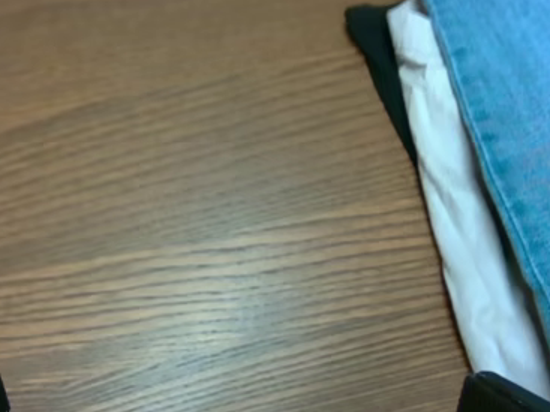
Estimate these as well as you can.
Find the distance between the spot at pixel (252, 246) and the camera.
around 31.8cm
Need to know the nearer one: the spot at pixel (349, 265) or the spot at pixel (277, 71).
the spot at pixel (349, 265)
Distance of the spot at pixel (266, 280) from the lens?
around 31.1cm
Of the spot at pixel (177, 375) and the spot at pixel (261, 99), which has the smaller depth?
the spot at pixel (177, 375)
What distance is the spot at pixel (276, 11) from the camera at?
around 38.4cm
